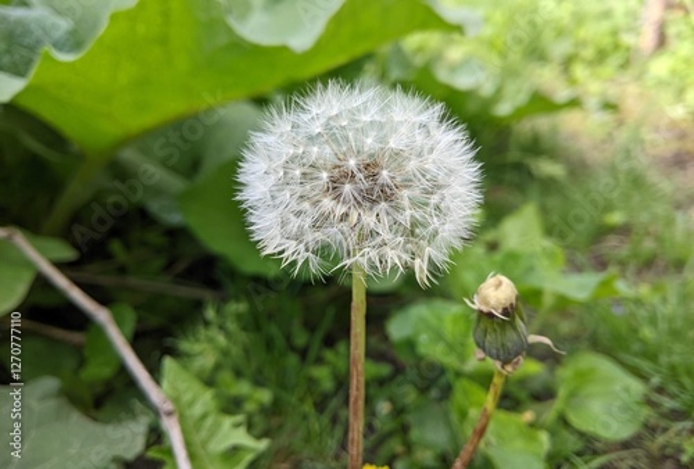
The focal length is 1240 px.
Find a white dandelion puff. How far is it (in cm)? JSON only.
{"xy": [361, 182], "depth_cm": 25.0}
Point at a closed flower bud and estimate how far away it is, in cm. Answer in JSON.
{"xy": [501, 323], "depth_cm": 25.6}
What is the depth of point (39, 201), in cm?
38.3
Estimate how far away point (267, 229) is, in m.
0.256
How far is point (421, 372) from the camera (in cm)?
35.5
